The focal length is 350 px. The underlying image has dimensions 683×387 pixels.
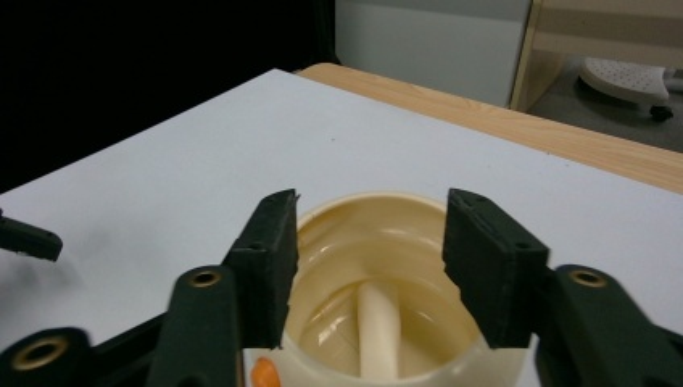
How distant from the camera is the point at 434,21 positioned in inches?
53.68

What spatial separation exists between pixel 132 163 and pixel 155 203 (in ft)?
0.297

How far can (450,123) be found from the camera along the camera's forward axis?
0.375 meters

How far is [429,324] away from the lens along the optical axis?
0.613 ft

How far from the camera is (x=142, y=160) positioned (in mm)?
387

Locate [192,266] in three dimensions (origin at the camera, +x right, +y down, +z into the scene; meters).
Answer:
(-0.113, 0.056, 0.265)

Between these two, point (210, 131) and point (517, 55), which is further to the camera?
point (517, 55)

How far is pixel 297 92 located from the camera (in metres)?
0.472

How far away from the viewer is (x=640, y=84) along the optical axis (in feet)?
4.494

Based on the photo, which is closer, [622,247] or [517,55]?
[622,247]

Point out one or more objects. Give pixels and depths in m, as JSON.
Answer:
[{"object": "pale stick", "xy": [379, 328], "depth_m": 0.172}]

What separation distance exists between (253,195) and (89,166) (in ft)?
0.709

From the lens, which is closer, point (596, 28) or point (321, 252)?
point (321, 252)

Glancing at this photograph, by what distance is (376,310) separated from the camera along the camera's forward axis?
0.586 ft

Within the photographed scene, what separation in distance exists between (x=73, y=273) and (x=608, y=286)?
0.336 meters

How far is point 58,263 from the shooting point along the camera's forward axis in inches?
11.11

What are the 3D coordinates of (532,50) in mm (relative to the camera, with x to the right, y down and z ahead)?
(689, -512, 1251)

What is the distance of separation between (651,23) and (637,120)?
0.482 meters
